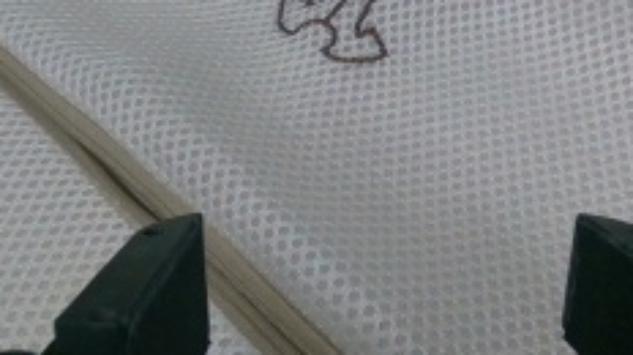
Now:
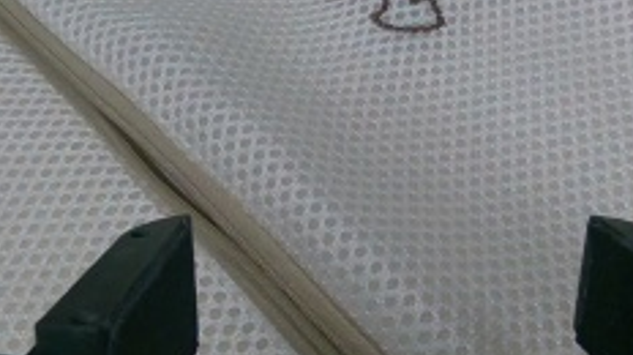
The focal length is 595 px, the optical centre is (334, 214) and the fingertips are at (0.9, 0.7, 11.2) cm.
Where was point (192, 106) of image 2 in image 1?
[159, 133]
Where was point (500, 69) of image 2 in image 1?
[438, 94]
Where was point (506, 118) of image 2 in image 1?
[443, 137]
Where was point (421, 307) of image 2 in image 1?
[380, 316]
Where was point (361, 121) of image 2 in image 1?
[313, 142]
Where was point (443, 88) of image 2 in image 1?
[386, 112]
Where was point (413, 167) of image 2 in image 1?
[360, 182]
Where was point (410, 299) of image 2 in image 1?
[370, 309]
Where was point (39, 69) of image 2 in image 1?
[19, 104]
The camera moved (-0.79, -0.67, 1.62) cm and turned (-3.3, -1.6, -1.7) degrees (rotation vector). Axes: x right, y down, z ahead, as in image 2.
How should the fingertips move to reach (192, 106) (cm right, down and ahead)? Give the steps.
In image 1: (159, 133)
Lens distortion: small
Without the rotation = (159, 133) rotated by (3.3, 1.6, 1.7) degrees = (178, 94)
Parallax in x = 178 - 192 = -14 px
Pixels from centre = 178 - 334 = -156 px
Depth = (focal length · move right - pixels from centre · move ahead) / parallax = (595 · (-0.79) - (-156) · 1.62) / (-14) = (-470.05 - (-252.72)) / (-14) = -217.33 / (-14) = 15.5 cm
Right of the camera = (x - centre x) · depth / focal length = (192 - 334) · 15.5 / 595 = -3.7 cm
Down from the camera = (y - centre y) · depth / focal length = (106 - 214) · 15.5 / 595 = -2.8 cm
From the fingertips = (right, down, depth) - fingertips = (-3.7, -2.8, 15.5) - (0.9, 0.7, 11.2) = (-4.6, -3.5, 4.3) cm
Between the fingers? no
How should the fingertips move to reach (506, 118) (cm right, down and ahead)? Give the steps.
In image 1: (443, 137)
Lens distortion: small
Without the rotation = (443, 137) rotated by (3.3, 1.6, 1.7) degrees = (464, 105)
Parallax in x = 464 - 506 = -42 px
Pixels from centre = 464 - 334 = 130 px
Depth = (focal length · move right - pixels from centre · move ahead) / parallax = (595 · (-0.79) - 130 · 1.62) / (-42) = (-470.05 - 210.6) / (-42) = -680.65 / (-42) = 16.2 cm
Right of the camera = (x - centre x) · depth / focal length = (506 - 334) · 16.2 / 595 = 4.7 cm
Down from the camera = (y - centre y) · depth / focal length = (118 - 214) · 16.2 / 595 = -2.6 cm
From the fingertips = (right, down, depth) - fingertips = (4.7, -2.6, 16.2) - (0.9, 0.7, 11.2) = (3.8, -3.3, 5.0) cm
Between the fingers? no
